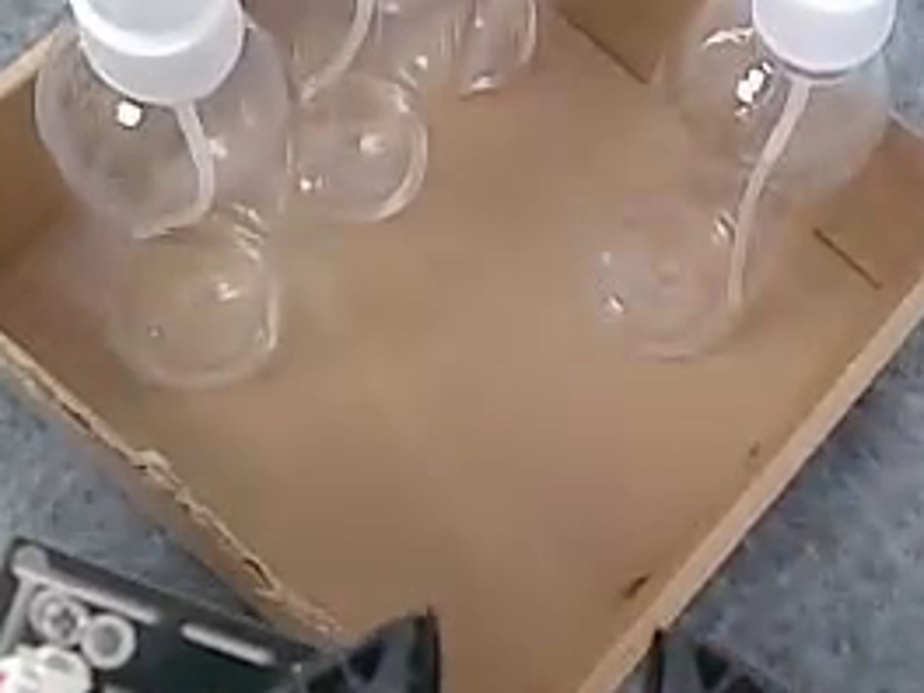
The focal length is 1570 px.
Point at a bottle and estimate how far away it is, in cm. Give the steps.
Location: (771, 78)
Opposite edges: (688, 28), (880, 137)
Span in pixels = sqrt((880 - 688)^2 + (137 - 28)^2) = 221 px
Actual span: about 4.0 cm
Distance from the camera = focal length * actual span / span in pixels = 1570 * 4.0 / 221 = 28.4 cm
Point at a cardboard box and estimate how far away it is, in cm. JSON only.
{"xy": [453, 446], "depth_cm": 35.4}
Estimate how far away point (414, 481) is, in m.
0.35
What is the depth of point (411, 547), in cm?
33.8
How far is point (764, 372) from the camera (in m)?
0.38
